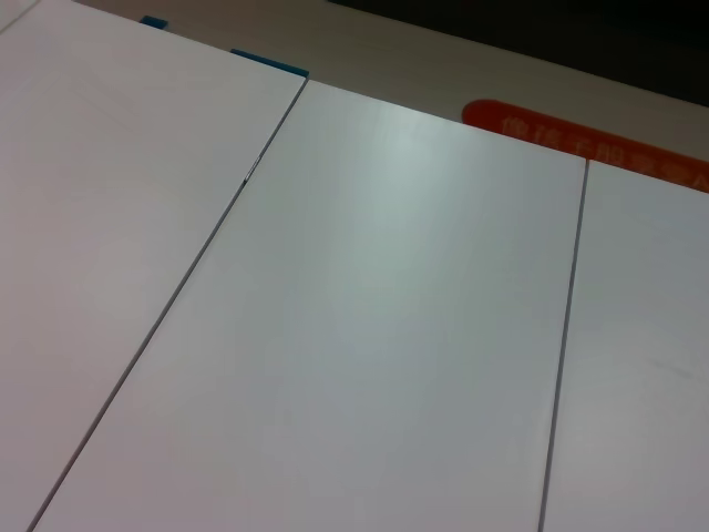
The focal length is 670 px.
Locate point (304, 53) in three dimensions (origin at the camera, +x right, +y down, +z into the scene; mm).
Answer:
(-138, -691, 2172)

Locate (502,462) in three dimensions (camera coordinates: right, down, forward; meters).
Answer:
(0.139, 0.174, 0.608)

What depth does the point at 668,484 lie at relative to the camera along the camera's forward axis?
614 millimetres

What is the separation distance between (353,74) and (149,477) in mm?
1768

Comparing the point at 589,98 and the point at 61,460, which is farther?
the point at 589,98

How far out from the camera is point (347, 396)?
62.9cm

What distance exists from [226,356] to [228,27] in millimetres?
1816

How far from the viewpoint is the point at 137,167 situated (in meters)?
0.779

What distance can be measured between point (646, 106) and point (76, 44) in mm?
1886

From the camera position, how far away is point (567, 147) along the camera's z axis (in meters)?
2.045

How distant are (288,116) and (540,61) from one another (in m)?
1.691

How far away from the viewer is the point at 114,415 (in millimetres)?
590

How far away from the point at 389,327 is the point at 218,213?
0.761 feet

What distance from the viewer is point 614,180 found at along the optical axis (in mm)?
870

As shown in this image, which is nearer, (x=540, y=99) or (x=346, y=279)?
(x=346, y=279)

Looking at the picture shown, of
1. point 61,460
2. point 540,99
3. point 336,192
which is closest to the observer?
point 61,460

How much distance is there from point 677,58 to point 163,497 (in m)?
2.199

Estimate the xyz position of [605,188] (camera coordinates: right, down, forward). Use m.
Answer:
(0.326, -0.101, 0.857)

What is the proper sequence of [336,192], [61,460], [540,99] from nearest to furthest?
[61,460] < [336,192] < [540,99]

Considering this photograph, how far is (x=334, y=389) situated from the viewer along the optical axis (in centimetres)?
63.1

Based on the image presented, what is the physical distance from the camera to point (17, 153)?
769 mm

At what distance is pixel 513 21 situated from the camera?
2232 mm
